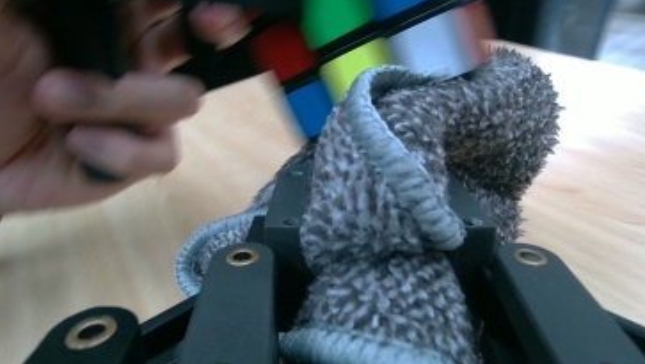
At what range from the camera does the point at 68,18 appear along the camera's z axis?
12.7cm

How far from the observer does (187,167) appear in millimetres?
341

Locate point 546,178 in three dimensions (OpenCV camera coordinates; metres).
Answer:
(0.164, -0.003, 0.278)

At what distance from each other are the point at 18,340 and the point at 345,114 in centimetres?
24.1

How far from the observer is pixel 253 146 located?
1.172 ft

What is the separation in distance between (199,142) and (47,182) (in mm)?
207

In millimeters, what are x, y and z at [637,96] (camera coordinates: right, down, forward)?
(303, -82, 360)

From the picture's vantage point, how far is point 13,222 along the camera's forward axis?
30.2 centimetres

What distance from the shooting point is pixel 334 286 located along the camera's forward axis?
69 mm

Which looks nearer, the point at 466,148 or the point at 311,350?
the point at 311,350

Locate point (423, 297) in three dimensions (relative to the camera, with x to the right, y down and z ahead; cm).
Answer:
(1.7, 1.9, 6.5)

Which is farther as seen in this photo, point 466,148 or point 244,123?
point 244,123

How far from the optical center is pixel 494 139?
9.8 centimetres

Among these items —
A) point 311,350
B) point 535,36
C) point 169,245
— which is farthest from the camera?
point 535,36

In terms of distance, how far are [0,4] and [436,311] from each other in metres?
0.149

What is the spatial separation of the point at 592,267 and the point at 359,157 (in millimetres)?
207

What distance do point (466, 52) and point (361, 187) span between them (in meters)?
0.053

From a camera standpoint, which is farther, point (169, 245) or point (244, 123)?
point (244, 123)

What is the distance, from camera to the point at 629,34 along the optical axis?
212.7 centimetres

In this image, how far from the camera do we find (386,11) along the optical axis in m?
0.120

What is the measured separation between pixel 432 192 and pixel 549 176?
0.838 feet

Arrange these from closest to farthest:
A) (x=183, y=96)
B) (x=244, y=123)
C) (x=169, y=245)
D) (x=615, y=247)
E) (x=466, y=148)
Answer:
(x=466, y=148), (x=183, y=96), (x=615, y=247), (x=169, y=245), (x=244, y=123)

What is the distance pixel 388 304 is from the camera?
64mm
